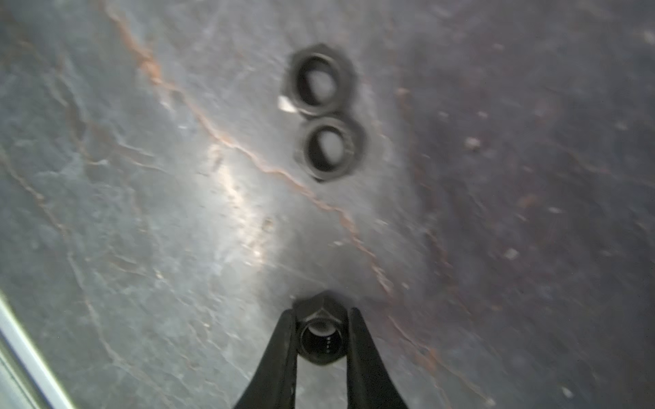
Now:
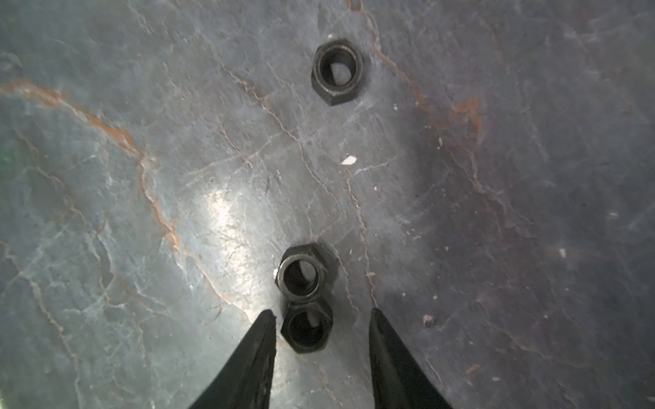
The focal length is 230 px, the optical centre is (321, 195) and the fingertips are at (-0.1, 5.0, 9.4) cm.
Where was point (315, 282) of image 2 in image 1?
[333, 94]
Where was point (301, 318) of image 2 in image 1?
[318, 146]
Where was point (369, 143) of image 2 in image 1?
out of view
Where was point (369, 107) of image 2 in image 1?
out of view
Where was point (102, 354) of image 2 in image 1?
[92, 221]
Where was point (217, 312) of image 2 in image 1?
[217, 158]
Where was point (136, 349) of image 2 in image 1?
[130, 212]
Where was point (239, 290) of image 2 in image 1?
[241, 128]
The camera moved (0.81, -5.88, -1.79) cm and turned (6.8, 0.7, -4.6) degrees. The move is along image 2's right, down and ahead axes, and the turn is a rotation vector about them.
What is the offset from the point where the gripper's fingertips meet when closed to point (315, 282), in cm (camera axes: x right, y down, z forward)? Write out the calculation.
In image 1: (333, 94)
Lens distortion: small
Without the rotation = (333, 94) rotated by (-6.8, -0.7, 4.6) degrees = (336, 126)
Disparity in y = 126 − 282 = -156 px
Pixels from centre = 126 − 195 = -69 px
Depth = (focal length × move down − pixels from centre × move ahead) ÷ disparity = (230 × (-5.88) − (-69) × (-1.79)) ÷ (-156) = (-1352.4 − 123.51) ÷ (-156) = -1475.91 ÷ (-156) = 9.5 cm
Right of the camera ≈ -0.3 cm
Down from the camera ≈ 3.4 cm
From the fingertips = (right, down, depth) − fingertips = (-0.3, 3.4, 9.5) − (-0.1, 5.0, 9.4) = (-0.2, -1.6, 0.1) cm
Between the fingers? maybe
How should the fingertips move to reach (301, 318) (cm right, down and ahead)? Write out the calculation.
In image 1: (318, 146)
Lens distortion: small
Without the rotation = (318, 146) rotated by (-6.8, -0.7, 4.6) degrees = (318, 174)
Disparity in y = 174 − 318 = -144 px
Pixels from centre = 174 − 195 = -21 px
Depth = (focal length × move down − pixels from centre × move ahead) ÷ disparity = (230 × (-5.88) − (-21) × (-1.79)) ÷ (-144) = (-1352.4 − 37.59) ÷ (-144) = -1389.99 ÷ (-144) = 9.7 cm
Right of the camera ≈ -0.9 cm
Down from the camera ≈ 4.9 cm
From the fingertips = (right, down, depth) − fingertips = (-0.9, 4.9, 9.7) − (-0.1, 5.0, 9.4) = (-0.8, -0.1, 0.3) cm
Between the fingers? yes
